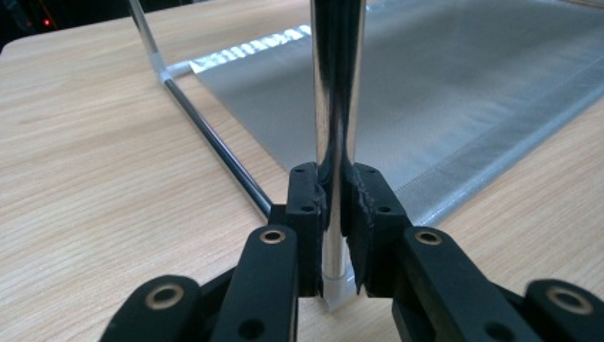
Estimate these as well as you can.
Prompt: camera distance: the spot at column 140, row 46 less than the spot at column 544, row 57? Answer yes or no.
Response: No

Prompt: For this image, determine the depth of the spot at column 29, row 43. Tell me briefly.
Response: The spot at column 29, row 43 sits about 39 cm away.

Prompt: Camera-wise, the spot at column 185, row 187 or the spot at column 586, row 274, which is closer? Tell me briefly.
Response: The spot at column 586, row 274 is closer.

